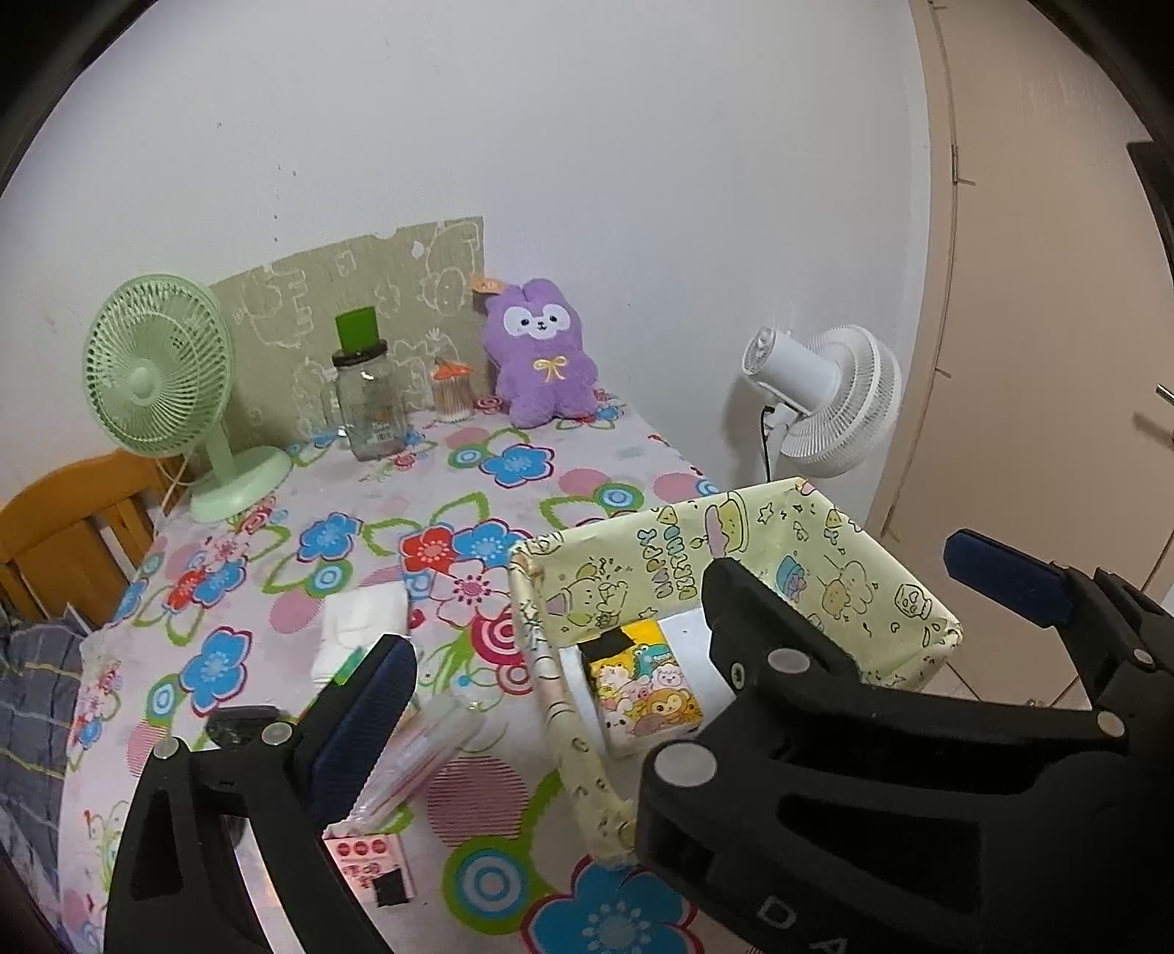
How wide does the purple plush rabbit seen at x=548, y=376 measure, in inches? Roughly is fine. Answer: Around 5 in across.
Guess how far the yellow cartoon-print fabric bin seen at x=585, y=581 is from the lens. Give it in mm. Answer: About 249 mm from the camera.
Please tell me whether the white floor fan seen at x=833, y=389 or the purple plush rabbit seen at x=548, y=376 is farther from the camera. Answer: The white floor fan, I'd say.
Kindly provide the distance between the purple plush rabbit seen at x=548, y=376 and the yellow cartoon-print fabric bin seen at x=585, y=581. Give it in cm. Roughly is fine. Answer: Just about 37 cm.
